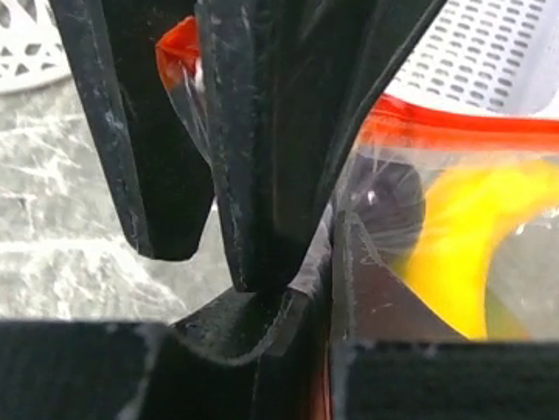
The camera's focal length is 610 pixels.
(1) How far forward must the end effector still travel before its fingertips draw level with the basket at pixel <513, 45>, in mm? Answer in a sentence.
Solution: The forward distance from the fingertips along the gripper's pointing direction to the basket at pixel <513, 45> is 287 mm.
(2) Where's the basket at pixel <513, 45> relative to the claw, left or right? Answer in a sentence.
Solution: In this image, the basket at pixel <513, 45> sits on the gripper's right.
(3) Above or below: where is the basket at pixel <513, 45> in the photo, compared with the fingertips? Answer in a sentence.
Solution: In the photo, the basket at pixel <513, 45> is above the fingertips.
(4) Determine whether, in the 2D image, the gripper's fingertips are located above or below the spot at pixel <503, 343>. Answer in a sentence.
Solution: In the 2D image, the gripper's fingertips are above the spot at pixel <503, 343>.
